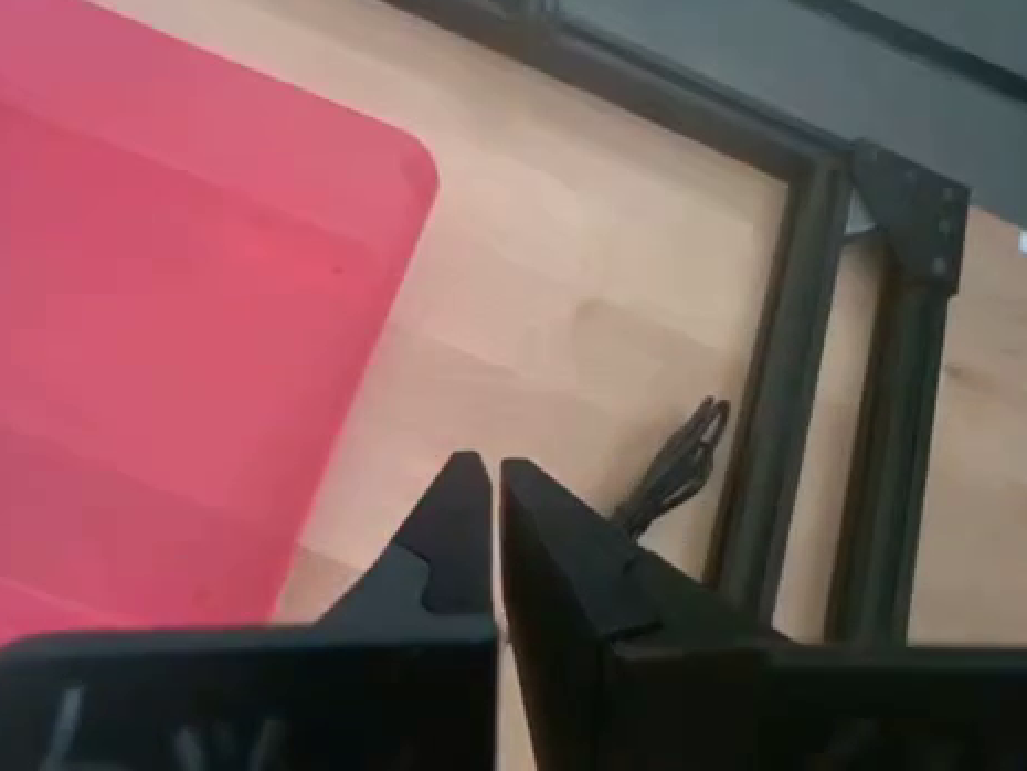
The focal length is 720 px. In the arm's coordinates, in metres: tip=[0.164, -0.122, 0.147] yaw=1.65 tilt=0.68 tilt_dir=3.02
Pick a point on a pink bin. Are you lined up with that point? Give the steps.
Pink bin: pixel (16, 352)
Spot straight below the gripper: (393, 555)
Gap right in the image ≈ -0.138 m
Gap up in the image ≈ 0.068 m
Image right, in the arm's axes = (cos(yaw), sin(yaw)) = (cos(1.65), sin(1.65)) = (-0.079, 0.997)
Image up, in the arm's axes = (-sin(yaw), cos(yaw)) = (-0.997, -0.079)
Move = gap right * image right + gap up * image up = -0.138 * (-0.079, 0.997) + 0.068 * (-0.997, -0.079) = (-0.057, -0.143) m
Goal = tip + move = (0.164, -0.122) + (-0.057, -0.143) = (0.107, -0.265) m
Length of the move = sqrt((-0.057)^2 + (-0.143)^2) = 0.154 m
Lined up (within 0.02 m)? 0.154 >= 0.02, so no
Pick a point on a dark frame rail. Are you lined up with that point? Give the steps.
Dark frame rail: pixel (802, 392)
Spot straight below the gripper: (393, 555)
Gap right in the image ≈ 0.166 m
Gap up in the image ≈ 0.065 m
Image right, in the arm's axes = (cos(yaw), sin(yaw)) = (cos(1.65), sin(1.65)) = (-0.079, 0.997)
Image up, in the arm's axes = (-sin(yaw), cos(yaw)) = (-0.997, -0.079)
Move = gap right * image right + gap up * image up = 0.166 * (-0.079, 0.997) + 0.065 * (-0.997, -0.079) = (-0.078, 0.160) m
Goal = tip + move = (0.164, -0.122) + (-0.078, 0.160) = (0.086, 0.038) m
Length of the move = sqrt((-0.078)^2 + 0.160^2) = 0.178 m
Lined up (within 0.02 m)? 0.178 >= 0.02, so no
